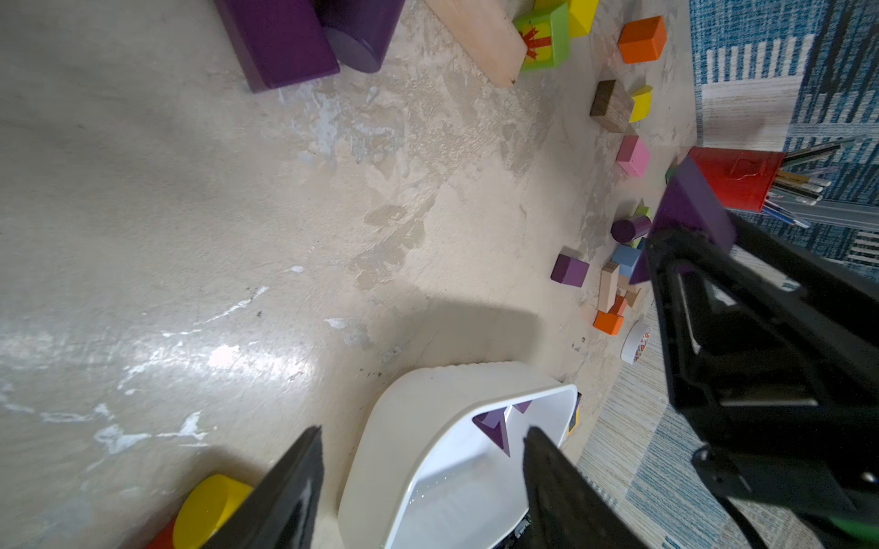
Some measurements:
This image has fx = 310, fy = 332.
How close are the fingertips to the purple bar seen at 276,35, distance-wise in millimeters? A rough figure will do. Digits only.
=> 137
